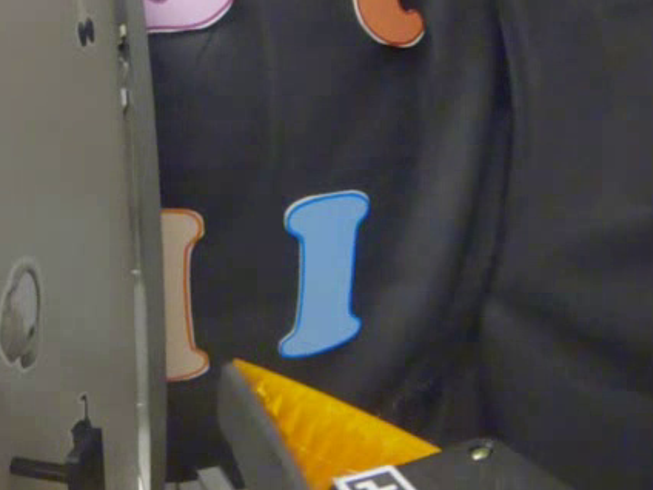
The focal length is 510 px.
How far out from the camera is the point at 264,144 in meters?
0.73

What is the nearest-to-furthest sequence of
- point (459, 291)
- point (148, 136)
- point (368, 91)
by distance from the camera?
point (148, 136)
point (368, 91)
point (459, 291)

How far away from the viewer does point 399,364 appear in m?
0.99

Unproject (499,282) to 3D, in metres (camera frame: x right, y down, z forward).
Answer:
(0.368, 0.096, 1.003)

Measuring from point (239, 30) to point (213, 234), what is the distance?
0.35 metres

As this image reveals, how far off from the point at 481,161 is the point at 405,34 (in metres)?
0.29

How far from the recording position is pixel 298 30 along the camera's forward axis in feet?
2.36

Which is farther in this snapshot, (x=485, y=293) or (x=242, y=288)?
(x=485, y=293)

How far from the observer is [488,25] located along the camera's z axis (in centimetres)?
89.4

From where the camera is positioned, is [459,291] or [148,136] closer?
[148,136]

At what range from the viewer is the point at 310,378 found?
2.956ft

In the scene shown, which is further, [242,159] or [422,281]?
[422,281]

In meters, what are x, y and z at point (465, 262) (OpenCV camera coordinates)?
(0.282, 0.046, 0.975)

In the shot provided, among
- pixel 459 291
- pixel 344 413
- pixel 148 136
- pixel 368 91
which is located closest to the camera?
pixel 344 413

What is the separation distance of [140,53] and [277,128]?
1.339ft

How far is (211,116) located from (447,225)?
1.589 ft

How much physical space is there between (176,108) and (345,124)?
0.28 meters

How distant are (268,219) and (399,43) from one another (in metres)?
0.41

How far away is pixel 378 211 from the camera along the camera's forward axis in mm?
858

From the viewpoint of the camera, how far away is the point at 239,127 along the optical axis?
2.320ft

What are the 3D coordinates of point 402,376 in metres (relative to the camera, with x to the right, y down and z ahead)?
(0.177, 0.297, 1.002)

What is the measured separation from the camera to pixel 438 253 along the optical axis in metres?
0.92

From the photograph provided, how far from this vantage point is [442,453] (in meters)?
0.10
